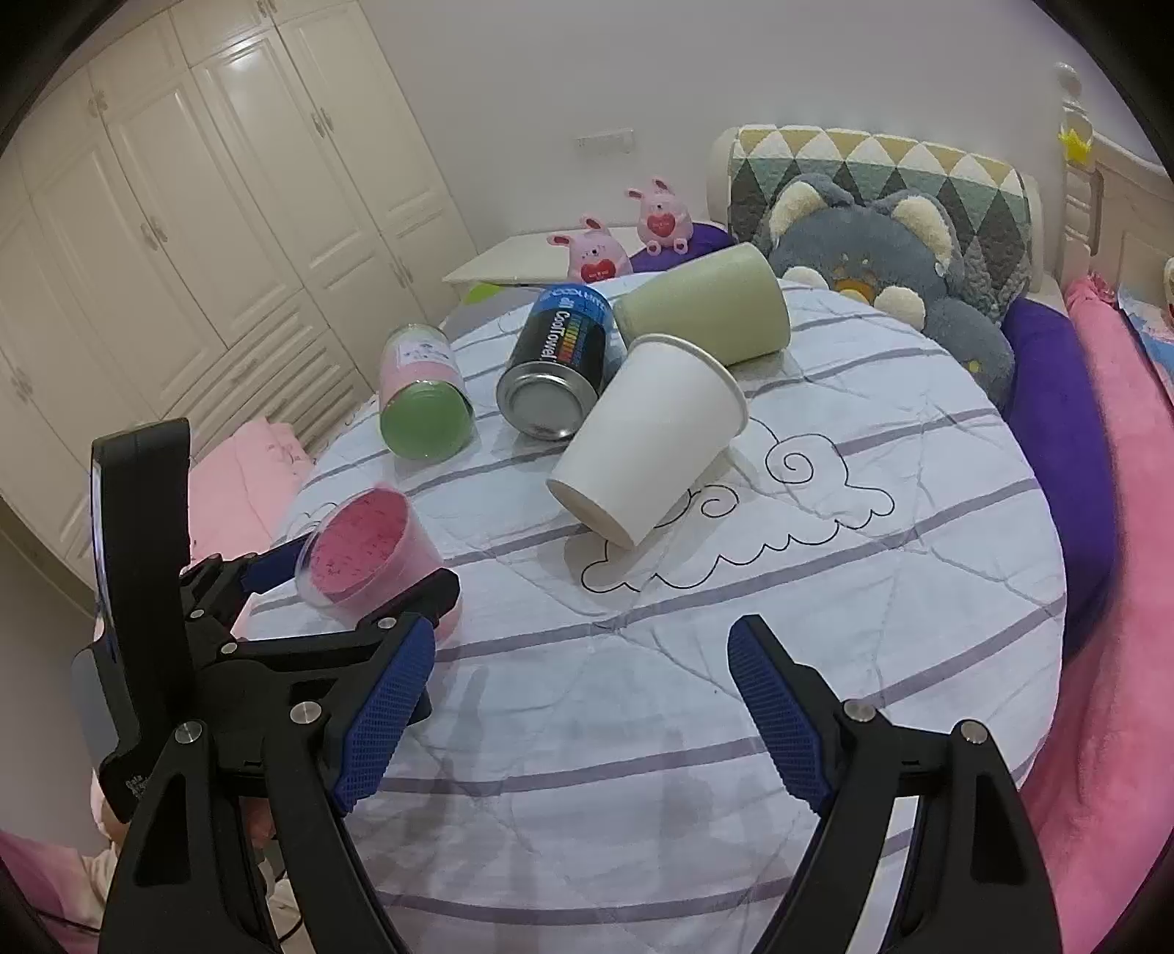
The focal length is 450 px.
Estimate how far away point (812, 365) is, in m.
0.265
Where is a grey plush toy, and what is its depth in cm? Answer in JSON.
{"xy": [890, 253], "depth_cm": 54.1}
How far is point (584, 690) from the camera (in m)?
0.183
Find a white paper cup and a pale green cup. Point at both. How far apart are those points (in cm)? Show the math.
White paper cup: pixel (670, 412), depth ≈ 19.8 cm
Pale green cup: pixel (723, 303), depth ≈ 24.8 cm
Gap across the image ≈ 9.4 cm
Depth gap = 24.8 - 19.8 = 5.0 cm
Total distance = √(gap across the image² + depth gap²) = √(9.4² + 5.0²) = 10.6 cm
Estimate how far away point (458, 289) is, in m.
1.610
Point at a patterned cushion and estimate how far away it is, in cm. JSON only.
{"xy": [764, 170], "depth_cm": 71.7}
